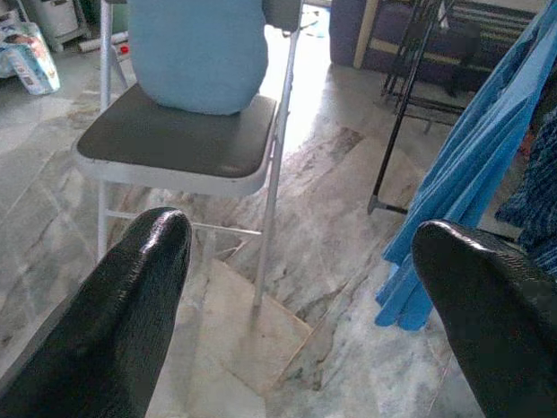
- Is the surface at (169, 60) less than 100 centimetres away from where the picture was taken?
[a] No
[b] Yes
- b
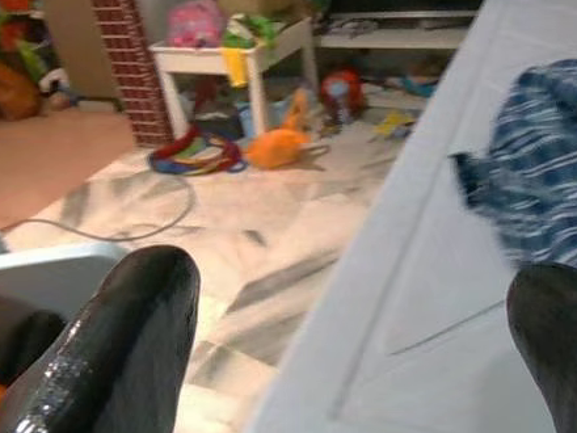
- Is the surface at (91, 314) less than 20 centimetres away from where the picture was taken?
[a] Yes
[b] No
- a
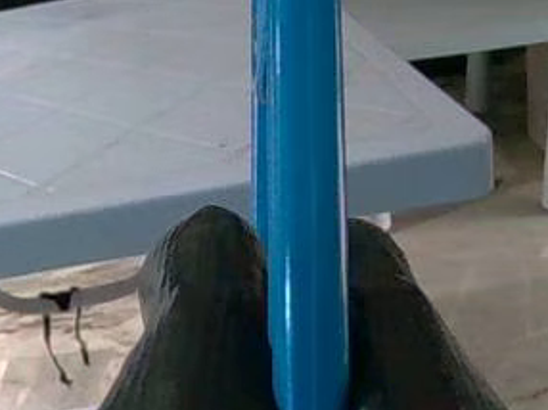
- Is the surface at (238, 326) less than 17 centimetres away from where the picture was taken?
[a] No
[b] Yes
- b
